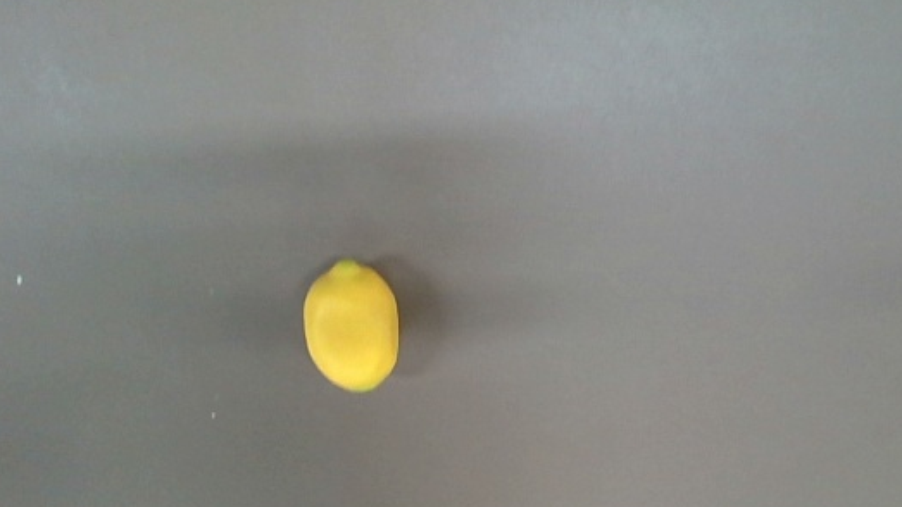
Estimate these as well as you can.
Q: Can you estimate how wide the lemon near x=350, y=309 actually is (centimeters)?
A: 5.9 cm
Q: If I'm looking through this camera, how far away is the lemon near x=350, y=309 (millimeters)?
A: 424 mm
